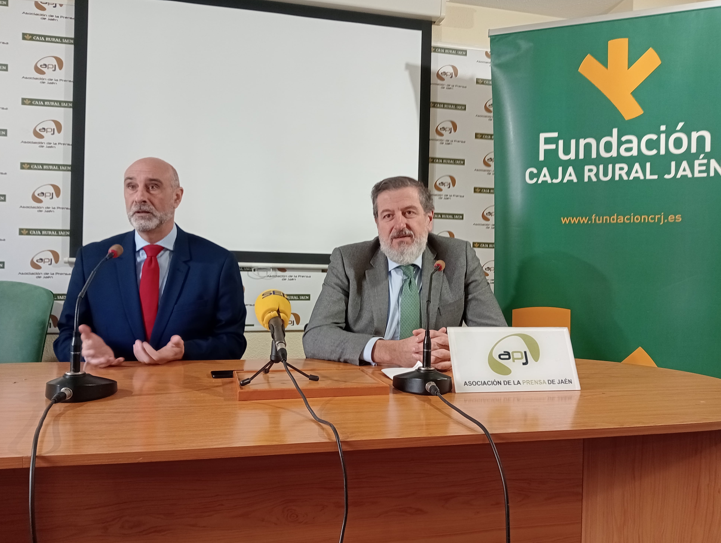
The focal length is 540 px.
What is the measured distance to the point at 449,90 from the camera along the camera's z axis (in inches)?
133

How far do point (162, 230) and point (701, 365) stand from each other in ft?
7.40

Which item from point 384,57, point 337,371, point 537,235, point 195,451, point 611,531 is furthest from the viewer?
point 384,57

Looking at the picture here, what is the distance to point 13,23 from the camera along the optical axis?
2.76 metres

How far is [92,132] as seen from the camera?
2795 mm

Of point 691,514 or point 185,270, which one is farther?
point 185,270

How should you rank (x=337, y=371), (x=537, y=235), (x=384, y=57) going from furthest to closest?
(x=384, y=57)
(x=537, y=235)
(x=337, y=371)

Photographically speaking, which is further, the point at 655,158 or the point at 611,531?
the point at 655,158

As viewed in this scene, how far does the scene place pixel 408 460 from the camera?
44.3 inches

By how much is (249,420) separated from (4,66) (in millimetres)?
2707

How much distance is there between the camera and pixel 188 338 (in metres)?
2.06

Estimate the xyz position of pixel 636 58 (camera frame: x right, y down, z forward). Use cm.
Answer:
(117, -90, 228)

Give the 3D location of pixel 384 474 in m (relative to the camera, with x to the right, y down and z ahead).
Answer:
(0.05, 0.42, 1.11)

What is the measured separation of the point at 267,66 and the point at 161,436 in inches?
100

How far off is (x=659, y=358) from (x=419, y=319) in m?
1.06

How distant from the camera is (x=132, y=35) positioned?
2.83 meters

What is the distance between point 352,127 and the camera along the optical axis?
317 cm

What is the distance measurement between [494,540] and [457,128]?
2.70 m

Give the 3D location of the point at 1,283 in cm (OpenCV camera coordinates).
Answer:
(-171, 6, 255)

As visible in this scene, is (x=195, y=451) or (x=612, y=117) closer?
(x=195, y=451)

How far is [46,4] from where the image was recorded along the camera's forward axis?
279cm

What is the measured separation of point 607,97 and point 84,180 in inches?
101

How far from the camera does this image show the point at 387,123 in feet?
10.6
